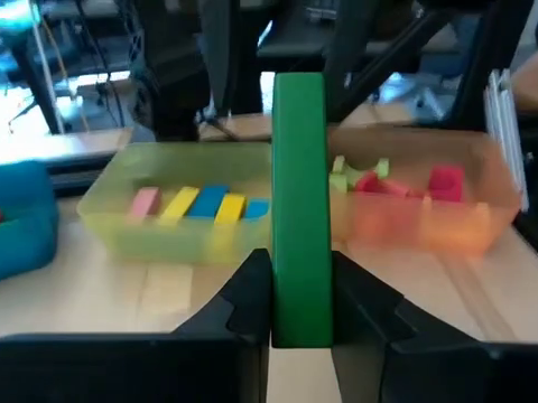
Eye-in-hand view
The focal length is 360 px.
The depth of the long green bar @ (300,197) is 10 cm.
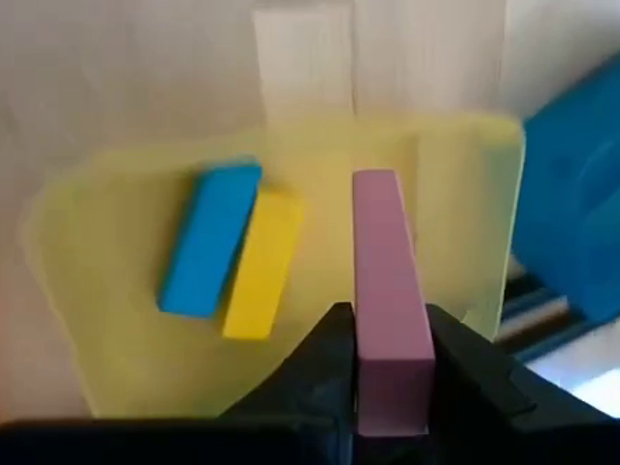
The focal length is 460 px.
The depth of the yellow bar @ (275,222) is 21 cm.
